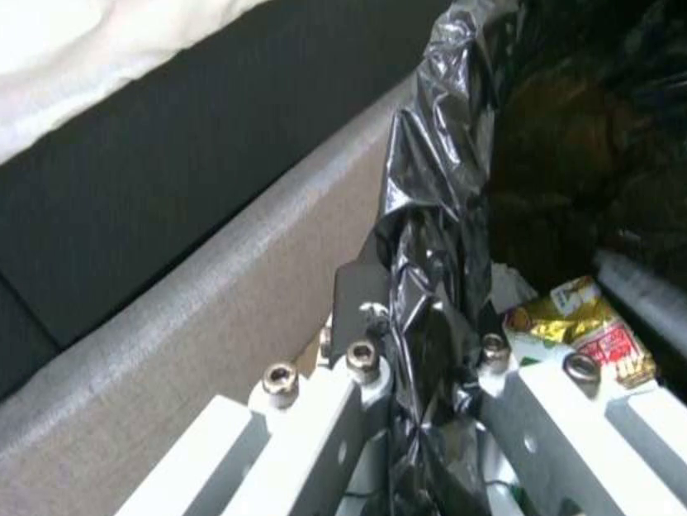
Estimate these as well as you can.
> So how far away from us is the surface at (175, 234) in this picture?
About 38.0 centimetres.
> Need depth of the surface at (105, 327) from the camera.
About 36.3 centimetres.
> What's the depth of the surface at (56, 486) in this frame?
About 36.6 centimetres.
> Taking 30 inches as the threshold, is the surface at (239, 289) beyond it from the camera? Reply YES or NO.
NO.
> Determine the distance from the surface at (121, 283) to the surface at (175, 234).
About 5.6 centimetres.
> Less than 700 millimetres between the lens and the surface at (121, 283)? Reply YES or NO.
YES.
